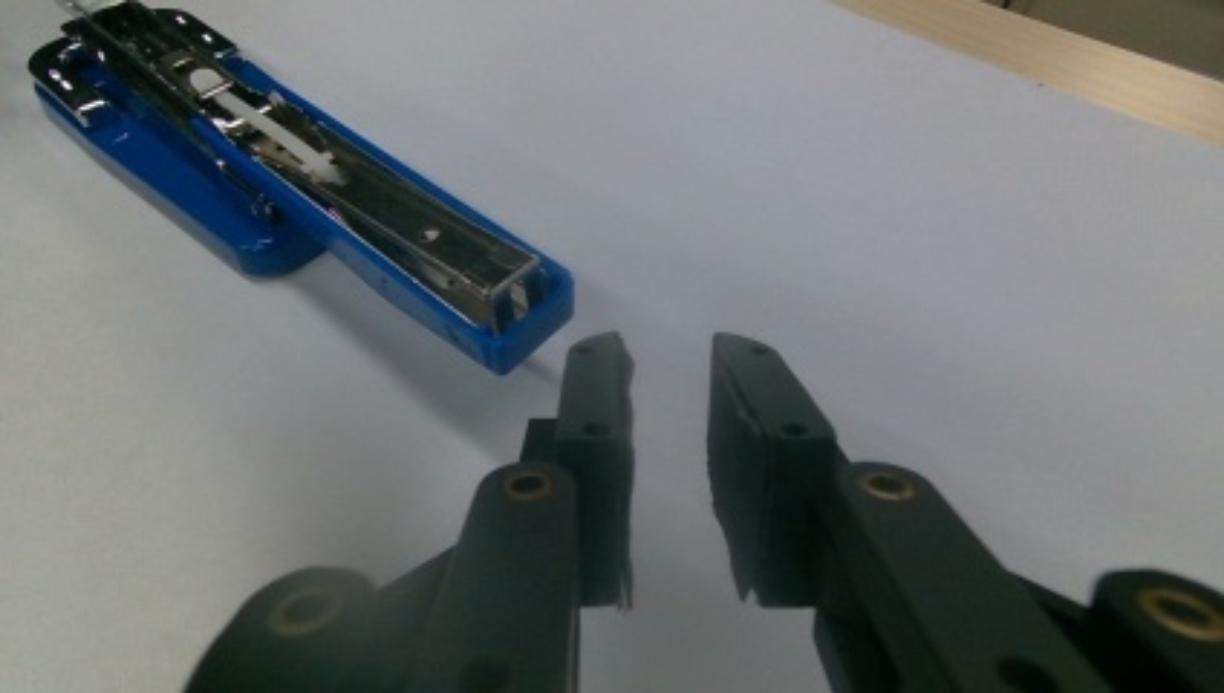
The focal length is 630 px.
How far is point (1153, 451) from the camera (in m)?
0.151
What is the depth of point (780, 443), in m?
0.071
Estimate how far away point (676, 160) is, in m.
0.209
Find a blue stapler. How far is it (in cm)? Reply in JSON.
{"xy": [287, 192], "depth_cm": 15.0}
